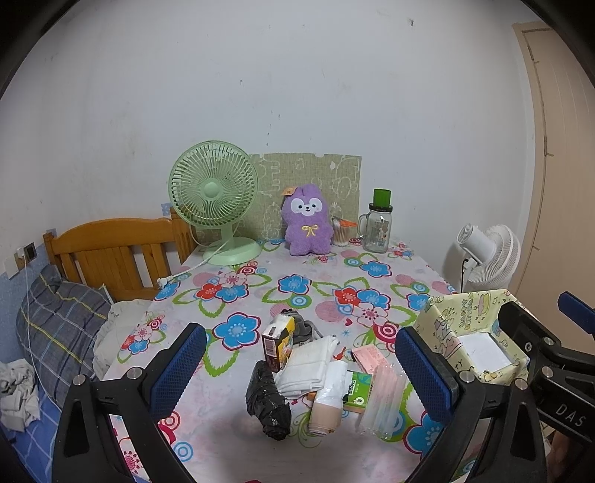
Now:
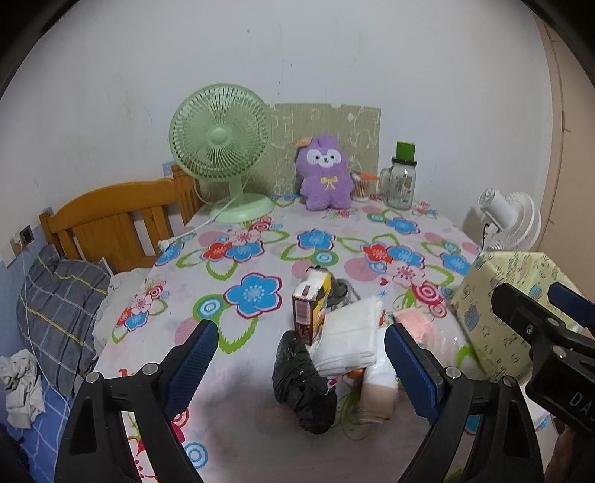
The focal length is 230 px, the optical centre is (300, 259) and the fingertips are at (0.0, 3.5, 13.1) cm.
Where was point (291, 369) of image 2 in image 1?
[257, 388]
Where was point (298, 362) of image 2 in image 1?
[263, 384]
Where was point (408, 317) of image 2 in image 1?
[364, 353]
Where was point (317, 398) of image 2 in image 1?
[274, 410]
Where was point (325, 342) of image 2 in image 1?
[287, 371]
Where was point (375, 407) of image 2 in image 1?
[322, 422]
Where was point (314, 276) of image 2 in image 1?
[280, 319]
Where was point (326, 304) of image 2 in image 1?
[292, 341]
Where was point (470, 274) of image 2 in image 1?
[420, 316]
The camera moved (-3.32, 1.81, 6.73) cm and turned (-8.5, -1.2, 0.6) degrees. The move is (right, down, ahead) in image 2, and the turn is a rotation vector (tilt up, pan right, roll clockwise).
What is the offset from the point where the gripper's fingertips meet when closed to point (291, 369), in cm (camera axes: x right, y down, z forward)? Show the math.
Same point in image 1: (257, 388)
Lens distortion: too large to triangulate
Depth ~ 17.9 cm
Right of the camera ~ -0.7 cm
Down from the camera ~ 9.3 cm
Offset = (right, down, depth) - fingertips = (-0.7, 9.3, 17.9) - (0.0, 3.5, 13.1) = (-0.7, 5.8, 4.8) cm
If I closed now, would that point be between the fingertips? no
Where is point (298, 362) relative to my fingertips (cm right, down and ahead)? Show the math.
Same point in image 1: (263, 384)
Lens distortion: too large to triangulate
Depth ~ 18.3 cm
Right of the camera ~ -0.1 cm
Down from the camera ~ 8.8 cm
Offset = (right, down, depth) - fingertips = (-0.1, 8.8, 18.3) - (0.0, 3.5, 13.1) = (-0.1, 5.3, 5.2) cm
If I closed now, would that point be between the fingertips? no
